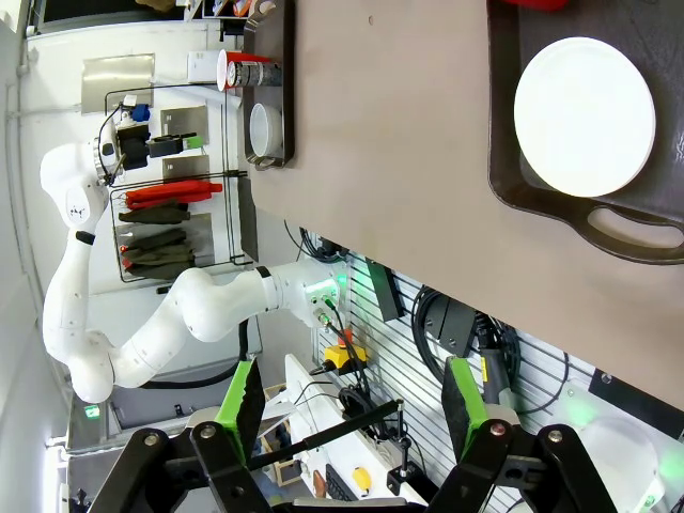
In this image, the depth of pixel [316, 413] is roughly 1115 mm.
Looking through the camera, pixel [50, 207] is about 2896 mm away.
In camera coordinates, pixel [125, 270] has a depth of 3399 mm.
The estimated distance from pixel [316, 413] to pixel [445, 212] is 872 mm.
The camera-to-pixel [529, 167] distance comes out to 321 mm.
